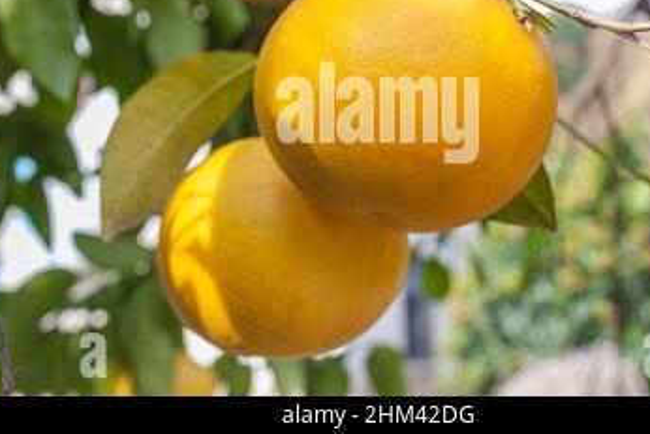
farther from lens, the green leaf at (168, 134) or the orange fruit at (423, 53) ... green leaf
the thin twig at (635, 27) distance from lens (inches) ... 18.4
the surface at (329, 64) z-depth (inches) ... 19.8
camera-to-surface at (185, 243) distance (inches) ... 22.8
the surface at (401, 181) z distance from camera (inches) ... 19.7
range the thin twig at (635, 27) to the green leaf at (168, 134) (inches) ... 7.5
